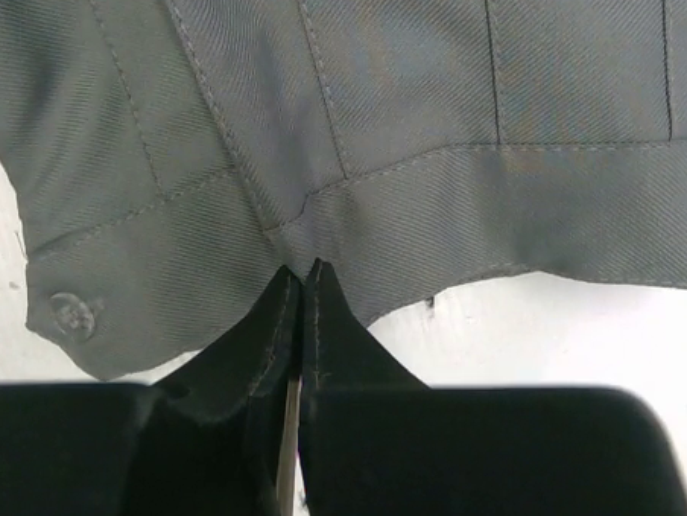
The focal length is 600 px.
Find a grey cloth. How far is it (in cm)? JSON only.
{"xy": [432, 60], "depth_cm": 14.1}
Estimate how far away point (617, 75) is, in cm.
13.5
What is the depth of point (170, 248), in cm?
15.2
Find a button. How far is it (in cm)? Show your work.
Position in the image: (73, 318)
Edges: (52, 296), (91, 336)
Size in the image = √((91 − 52)² + (336 − 296)²) = 56 px
Actual size ≈ 1.5 cm
Depth = focal length × actual size ÷ size in the image = 600 × 1.5 ÷ 56 = 16.1 cm
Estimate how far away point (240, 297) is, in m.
0.154
